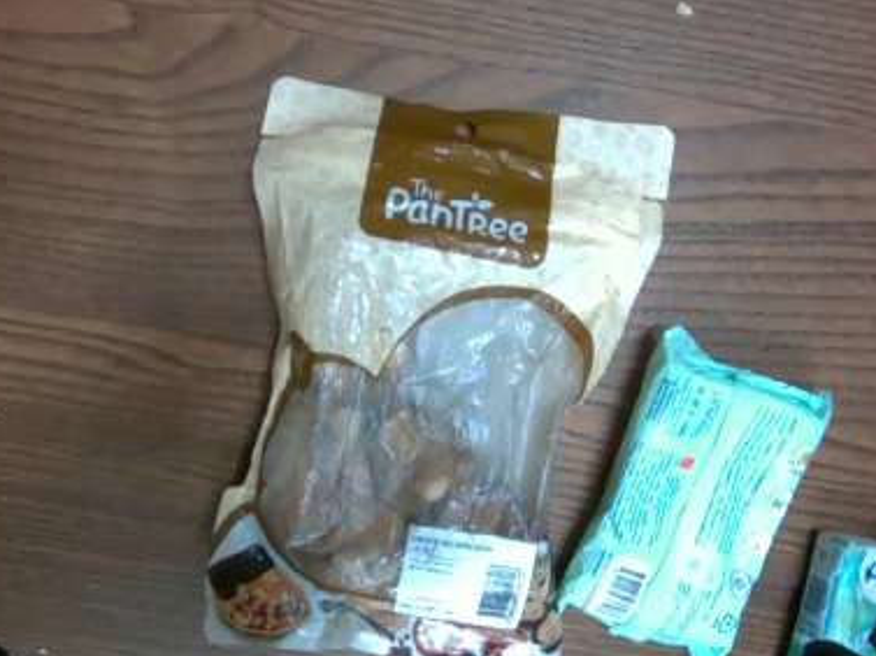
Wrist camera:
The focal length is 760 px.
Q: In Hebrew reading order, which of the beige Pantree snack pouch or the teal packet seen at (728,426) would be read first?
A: the teal packet
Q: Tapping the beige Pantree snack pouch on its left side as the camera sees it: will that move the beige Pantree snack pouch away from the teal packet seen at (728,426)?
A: no
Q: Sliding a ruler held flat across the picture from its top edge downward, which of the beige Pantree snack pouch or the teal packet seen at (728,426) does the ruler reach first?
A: the beige Pantree snack pouch
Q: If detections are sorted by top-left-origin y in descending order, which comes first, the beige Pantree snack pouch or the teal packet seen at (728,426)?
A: the teal packet
